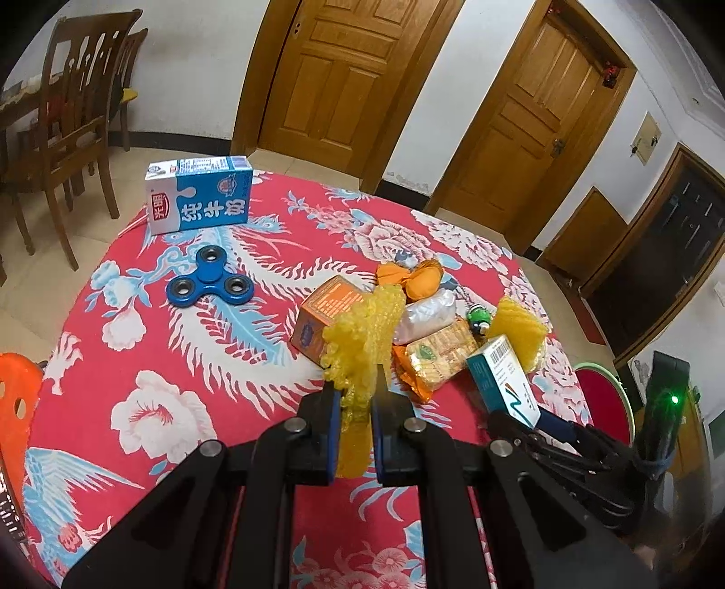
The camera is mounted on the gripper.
**depth check: point (367,165) vs point (292,330), which is farther**
Point (367,165).

**Next: point (444,219) or point (577,444), which is closer to the camera?**
Point (577,444).

**Depth estimate for point (537,138), please.**
1.5 m.

**Give an estimate of the distance between point (537,138) and point (292,330).**
2.3 m.

